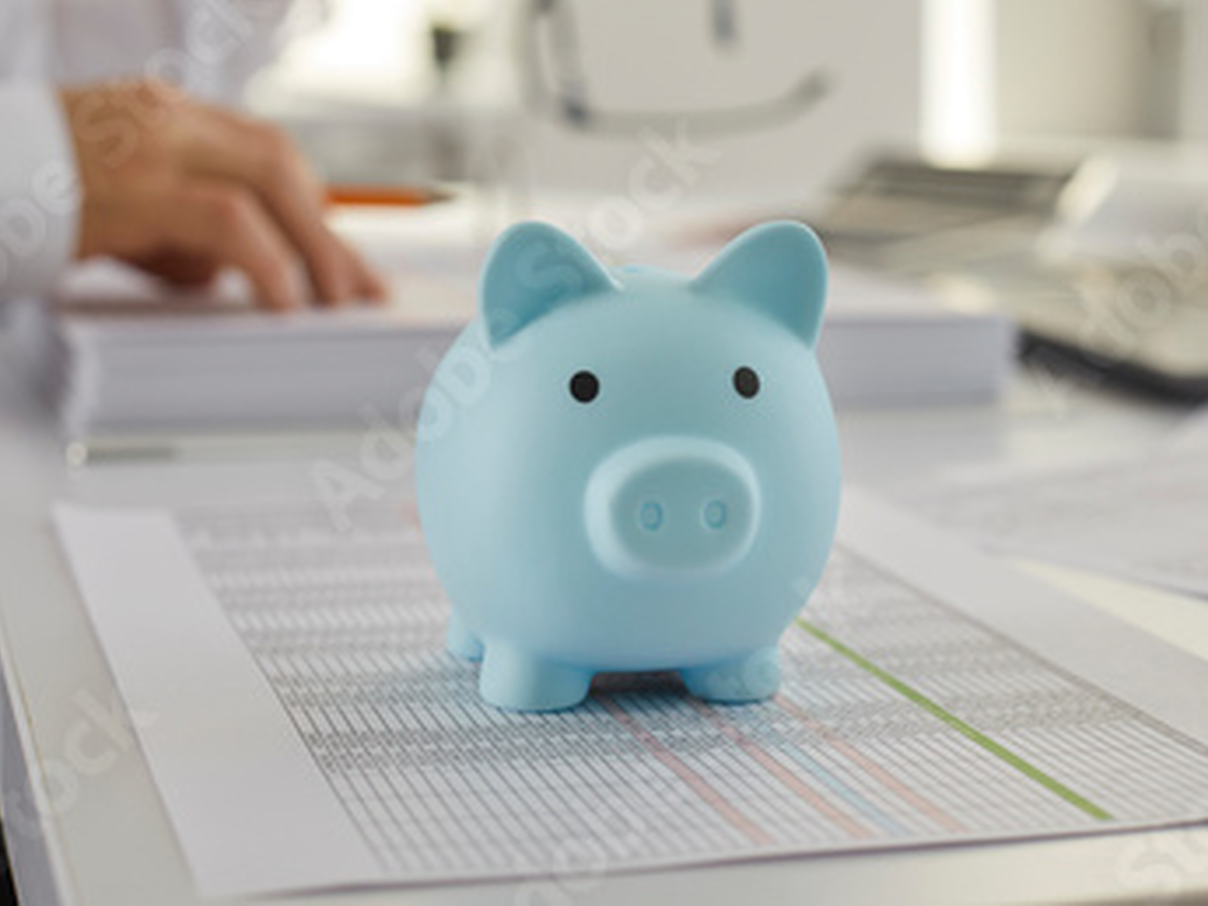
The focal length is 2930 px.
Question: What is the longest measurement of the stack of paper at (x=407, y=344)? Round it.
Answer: 0.27 metres

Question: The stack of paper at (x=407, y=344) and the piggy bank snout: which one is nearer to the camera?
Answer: the piggy bank snout

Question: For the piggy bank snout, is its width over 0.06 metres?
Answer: no

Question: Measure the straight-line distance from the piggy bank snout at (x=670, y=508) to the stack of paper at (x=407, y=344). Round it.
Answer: 0.27 metres

